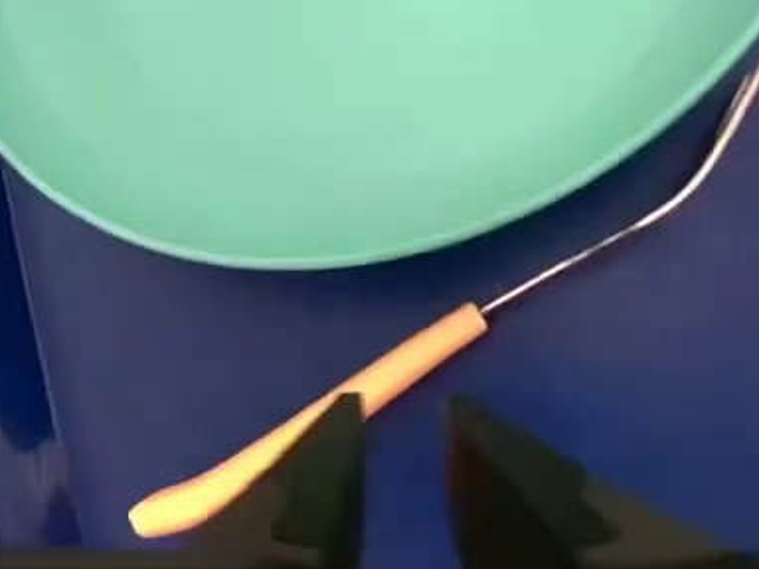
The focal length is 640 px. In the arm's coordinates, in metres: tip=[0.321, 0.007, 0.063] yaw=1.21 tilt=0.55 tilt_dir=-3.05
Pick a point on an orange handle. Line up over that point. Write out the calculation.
Orange handle: pixel (182, 504)
Going straight down, the gripper lands at: (440, 407)
Error right in the picture ≈ -0.069 m
Error up in the picture ≈ -0.027 m
Picture right, in the arm's axes = (cos(yaw), sin(yaw)) = (cos(1.21), sin(1.21)) = (0.353, 0.936)
Picture up, in the arm's axes = (-sin(yaw), cos(yaw)) = (-0.936, 0.353)
Move = error right × picture right + error up × picture up = -0.069 × (0.353, 0.936) + (-0.027) × (-0.936, 0.353) = (0.001, -0.074) m
Goal = tip + move = (0.321, 0.007) + (0.001, -0.074) = (0.322, -0.067) m
Distance to move = √(0.001² + (-0.074)²) = 0.074 m
Lined up already (within 0.02 m)? 0.074 ≥ 0.02, so no
